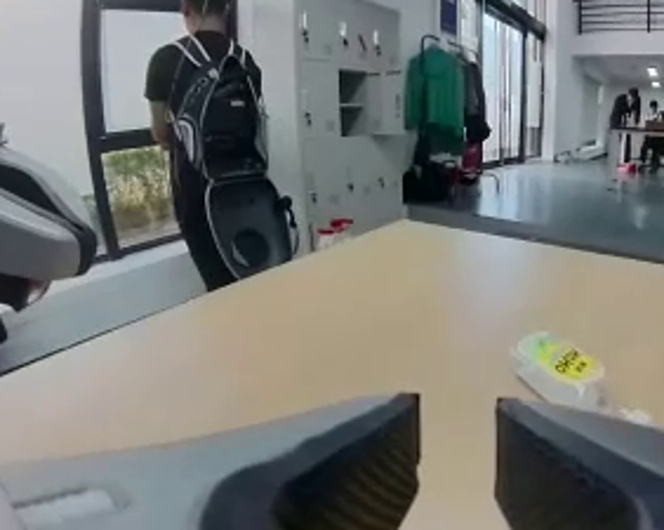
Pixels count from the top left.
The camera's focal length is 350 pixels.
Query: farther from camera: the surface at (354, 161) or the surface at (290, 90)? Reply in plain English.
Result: The surface at (354, 161), I'd say.
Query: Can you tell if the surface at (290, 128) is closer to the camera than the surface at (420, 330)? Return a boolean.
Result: False
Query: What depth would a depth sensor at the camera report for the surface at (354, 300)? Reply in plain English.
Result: About 59.9 centimetres from the camera.
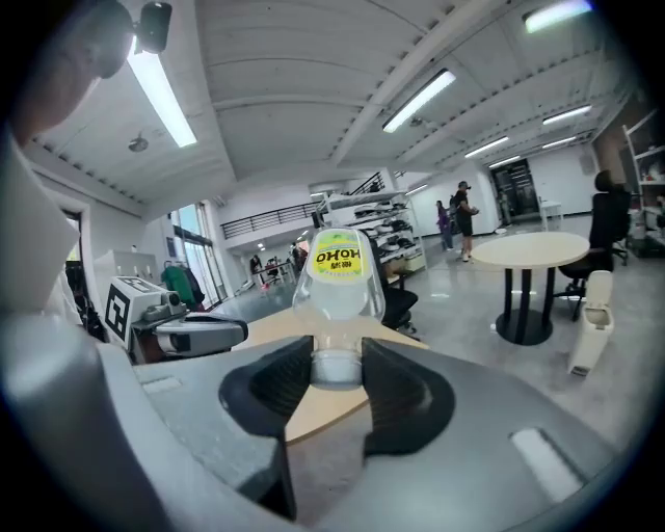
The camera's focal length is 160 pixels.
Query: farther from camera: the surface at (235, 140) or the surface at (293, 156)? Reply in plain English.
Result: The surface at (293, 156), I'd say.
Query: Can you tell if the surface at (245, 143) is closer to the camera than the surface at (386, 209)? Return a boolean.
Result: True
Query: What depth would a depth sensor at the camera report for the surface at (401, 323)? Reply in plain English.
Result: About 137.6 centimetres from the camera.
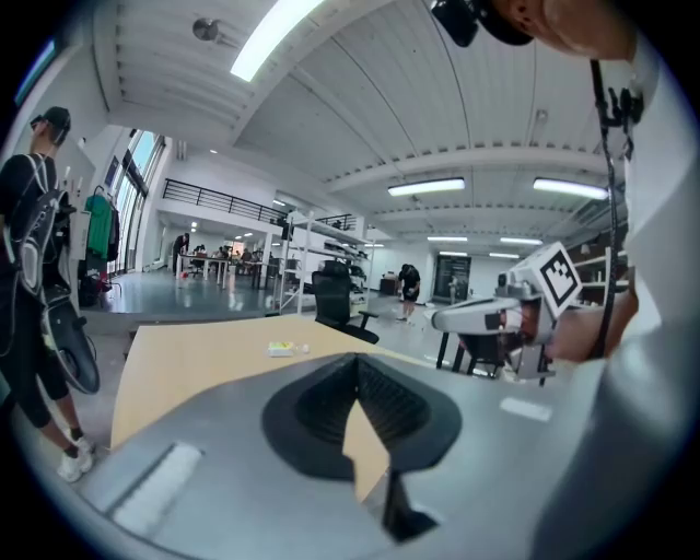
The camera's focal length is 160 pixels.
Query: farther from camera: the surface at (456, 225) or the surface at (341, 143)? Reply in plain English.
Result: The surface at (456, 225), I'd say.
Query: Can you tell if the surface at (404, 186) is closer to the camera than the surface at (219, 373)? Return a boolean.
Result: False
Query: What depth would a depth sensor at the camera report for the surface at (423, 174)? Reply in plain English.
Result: About 220.8 centimetres from the camera.
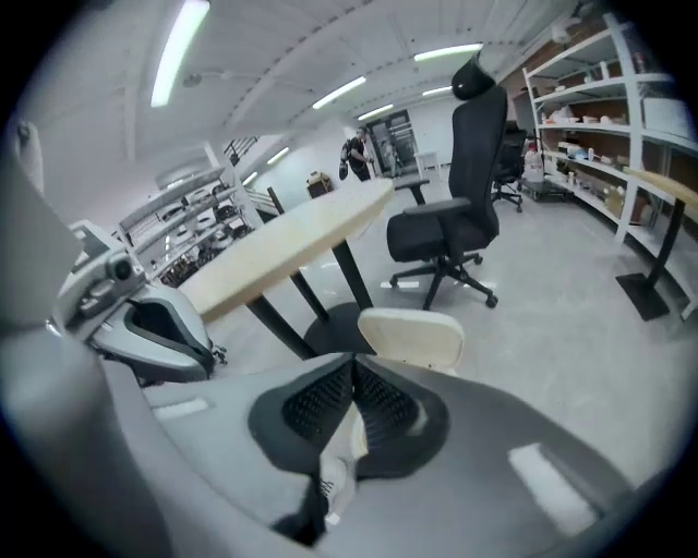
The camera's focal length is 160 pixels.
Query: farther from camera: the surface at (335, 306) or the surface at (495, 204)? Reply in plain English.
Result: The surface at (495, 204), I'd say.
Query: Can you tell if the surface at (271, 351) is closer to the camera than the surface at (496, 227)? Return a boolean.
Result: False
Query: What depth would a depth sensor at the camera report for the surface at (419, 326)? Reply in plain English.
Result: About 20.4 centimetres from the camera.
